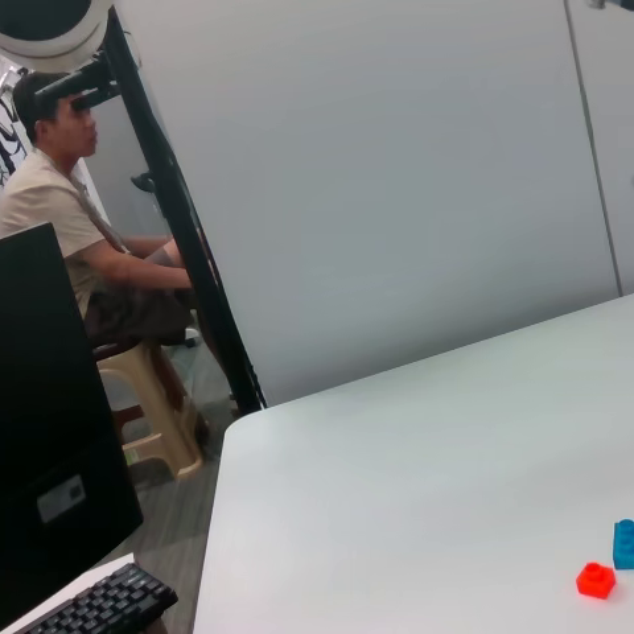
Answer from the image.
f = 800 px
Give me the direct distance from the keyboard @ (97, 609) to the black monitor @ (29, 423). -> 0.252 meters.
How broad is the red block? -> 0.020 meters.
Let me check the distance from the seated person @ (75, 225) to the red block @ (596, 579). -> 1.992 meters.
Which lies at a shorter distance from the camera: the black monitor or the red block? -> The red block.
